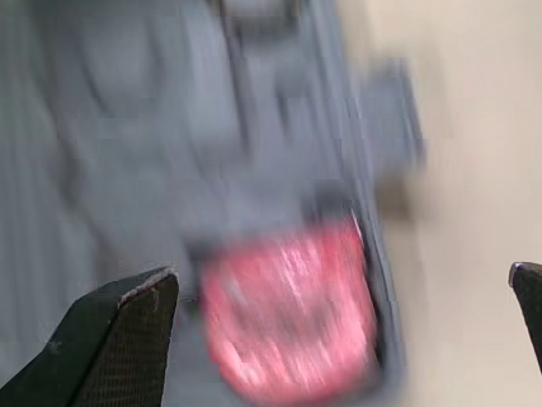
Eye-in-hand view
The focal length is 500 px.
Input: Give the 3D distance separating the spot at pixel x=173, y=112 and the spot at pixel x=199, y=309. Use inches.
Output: 3.0
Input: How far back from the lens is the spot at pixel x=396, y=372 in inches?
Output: 6.8
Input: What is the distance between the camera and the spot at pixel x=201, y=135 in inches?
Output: 7.8
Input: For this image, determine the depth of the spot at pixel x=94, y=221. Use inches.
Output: 7.5
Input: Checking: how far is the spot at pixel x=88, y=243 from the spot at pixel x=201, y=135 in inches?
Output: 2.3
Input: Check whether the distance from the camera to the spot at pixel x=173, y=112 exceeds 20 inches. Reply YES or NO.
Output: NO
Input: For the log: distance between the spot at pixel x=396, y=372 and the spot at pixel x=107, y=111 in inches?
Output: 5.8
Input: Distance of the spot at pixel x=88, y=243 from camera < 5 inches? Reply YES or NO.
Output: NO
